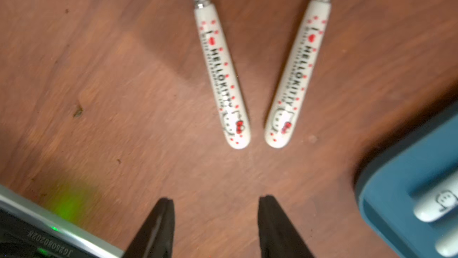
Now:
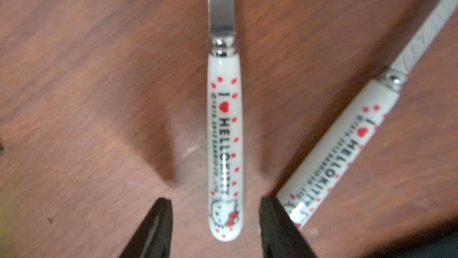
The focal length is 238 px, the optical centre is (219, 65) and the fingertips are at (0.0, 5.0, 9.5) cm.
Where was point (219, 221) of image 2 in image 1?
[230, 130]
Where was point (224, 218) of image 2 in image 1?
[233, 127]
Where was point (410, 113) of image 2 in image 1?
[354, 21]
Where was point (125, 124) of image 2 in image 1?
[154, 75]
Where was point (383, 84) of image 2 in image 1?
[317, 1]
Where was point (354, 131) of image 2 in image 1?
[306, 39]
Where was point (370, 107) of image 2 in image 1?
[311, 19]
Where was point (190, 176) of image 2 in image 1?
[206, 106]
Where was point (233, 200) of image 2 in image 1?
[236, 111]
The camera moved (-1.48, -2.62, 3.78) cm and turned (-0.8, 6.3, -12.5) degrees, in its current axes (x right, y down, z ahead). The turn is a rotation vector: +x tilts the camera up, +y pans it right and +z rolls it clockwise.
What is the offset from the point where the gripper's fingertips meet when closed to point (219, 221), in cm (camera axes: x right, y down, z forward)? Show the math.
Match in image 1: (230, 130)
Lens distortion: small
Without the rotation = (230, 130) rotated by (0.8, -6.3, 12.5) degrees = (190, 125)
Disparity in y = 125 − 221 = -96 px
Pixels from centre = 125 − 65 = 60 px
Depth = (focal length × move down − pixels from centre × move ahead) ÷ disparity = (238 × (-2.62) − 60 × 3.78) ÷ (-96) = (-623.56 − 226.8) ÷ (-96) = -850.36 ÷ (-96) = 8.9 cm
Right of the camera ≈ 0.0 cm
Down from the camera ≈ 5.4 cm
Offset = (right, down, depth) − fingertips = (0.0, 5.4, 8.9) − (0.0, 5.0, 9.5) = (0.0, 0.4, -0.6) cm
Is that point where the fingertips would close? yes
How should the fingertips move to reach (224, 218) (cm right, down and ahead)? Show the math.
Match in image 1: (233, 127)
Lens distortion: small
Without the rotation = (233, 127) rotated by (0.8, -6.3, 12.5) degrees = (194, 122)
Disparity in y = 122 − 218 = -96 px
Pixels from centre = 122 − 65 = 57 px
Depth = (focal length × move down − pixels from centre × move ahead) ÷ disparity = (238 × (-2.62) − 57 × 3.78) ÷ (-96) = (-623.56 − 215.46) ÷ (-96) = -839.02 ÷ (-96) = 8.7 cm
Right of the camera ≈ 0.2 cm
Down from the camera ≈ 5.2 cm
Offset = (right, down, depth) − fingertips = (0.2, 5.2, 8.7) − (0.0, 5.0, 9.5) = (0.2, 0.2, -0.8) cm
Is that point where the fingertips would close? yes
